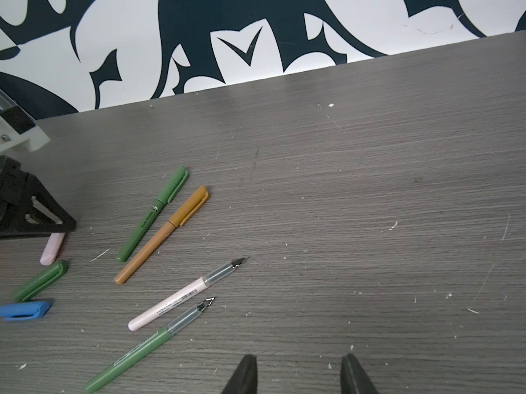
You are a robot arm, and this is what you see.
Which direction, left or right, in the image should the stubby blue plastic cap at column 28, row 310 be carried to place it onto the green cap at column 174, row 185?
=> right
If the arm must stay on the far side of the stubby blue plastic cap at column 28, row 310 from the green cap at column 174, row 185, which side of the stubby blue plastic cap at column 28, row 310 should it be on, left or right?
=> left
Sliding a ruler held flat across the picture from its bottom edge upward, which of the green cap at column 174, row 185 or the stubby blue plastic cap at column 28, row 310 does the ruler reach first?
=> the stubby blue plastic cap
